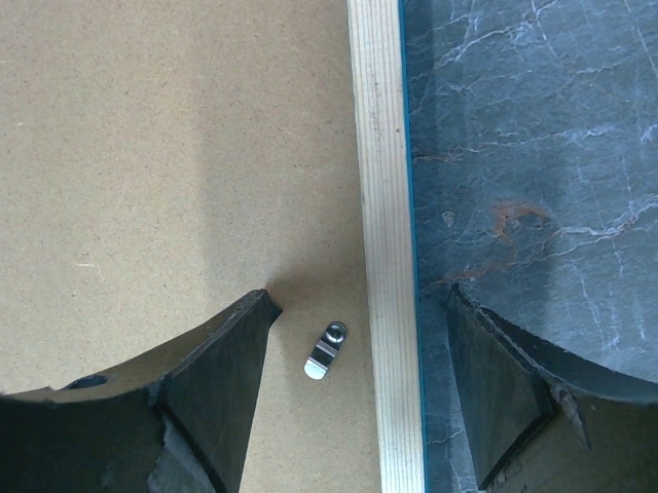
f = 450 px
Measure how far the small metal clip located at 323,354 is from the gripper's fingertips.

0.023 m

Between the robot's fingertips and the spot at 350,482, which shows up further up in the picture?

the robot's fingertips

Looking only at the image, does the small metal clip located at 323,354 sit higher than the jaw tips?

no

